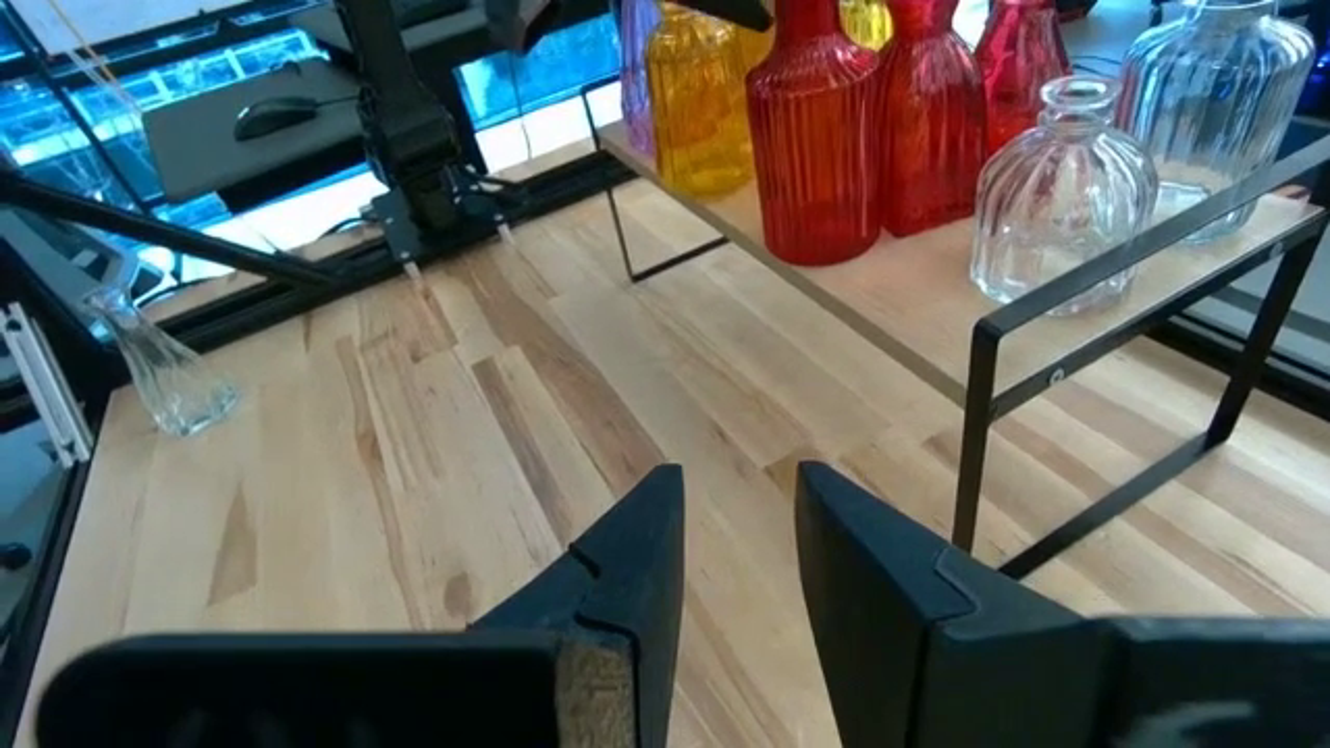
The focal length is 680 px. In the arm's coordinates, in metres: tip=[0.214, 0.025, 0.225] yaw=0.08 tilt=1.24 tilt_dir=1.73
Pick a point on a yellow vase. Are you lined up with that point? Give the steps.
Yellow vase: at (695, 50)
Where the gripper would land, going straight down: below the image
Offset right in the image ≈ -0.004 m
Offset up in the image ≈ 0.323 m
Image right, in the arm's axes = (cos(yaw), sin(yaw)) = (cos(0.08), sin(0.08)) = (0.997, 0.080)
Image up, in the arm's axes = (-sin(yaw), cos(yaw)) = (-0.080, 0.997)
Move = offset right * image right + offset up * image up = -0.004 * (0.997, 0.080) + 0.323 * (-0.080, 0.997) = (-0.030, 0.322) m
Target = tip + move = (0.214, 0.025) + (-0.030, 0.322) = (0.184, 0.347) m
Distance to move = sqrt((-0.030)^2 + 0.322^2) = 0.323 m
Lined up (within 0.02 m)? 0.323 >= 0.02, so no
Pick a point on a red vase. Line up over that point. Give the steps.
Red vase: at (811, 84)
Where the gripper would land, going straight down: below the image
Offset right in the image ≈ 0.044 m
Offset up in the image ≈ 0.228 m
Image right, in the arm's axes = (cos(yaw), sin(yaw)) = (cos(0.08), sin(0.08)) = (0.997, 0.080)
Image up, in the arm's axes = (-sin(yaw), cos(yaw)) = (-0.080, 0.997)
Move = offset right * image right + offset up * image up = 0.044 * (0.997, 0.080) + 0.228 * (-0.080, 0.997) = (0.026, 0.231) m
Target = tip + move = (0.214, 0.025) + (0.026, 0.231) = (0.240, 0.256) m
Distance to move = sqrt(0.026^2 + 0.231^2) = 0.232 m
Lined up already (within 0.02 m)? 0.232 >= 0.02, so no
